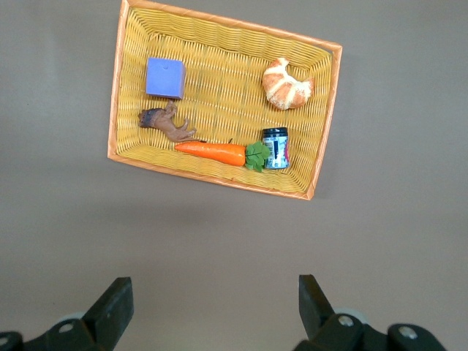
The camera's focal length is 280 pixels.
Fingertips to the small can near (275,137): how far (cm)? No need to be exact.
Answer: Approximately 41 centimeters.
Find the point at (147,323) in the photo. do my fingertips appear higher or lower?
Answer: In the photo, the fingertips appear higher than the point at (147,323).
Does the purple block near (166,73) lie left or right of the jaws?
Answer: I'd say left.
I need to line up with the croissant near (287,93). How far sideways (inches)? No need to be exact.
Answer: From here, 4 inches right.
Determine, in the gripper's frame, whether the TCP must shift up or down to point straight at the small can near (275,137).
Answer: For pointing at the small can near (275,137), the required vertical shift in the gripper's own frame is up.
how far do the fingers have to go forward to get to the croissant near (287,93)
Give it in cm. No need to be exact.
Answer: Still 38 centimeters.
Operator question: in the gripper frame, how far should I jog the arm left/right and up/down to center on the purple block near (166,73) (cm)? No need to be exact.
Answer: The gripper should go 11 centimeters left and 20 centimeters up.
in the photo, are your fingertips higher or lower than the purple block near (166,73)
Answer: In the photo, the fingertips appear lower than the purple block near (166,73).
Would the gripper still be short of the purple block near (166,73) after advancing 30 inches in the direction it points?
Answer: no
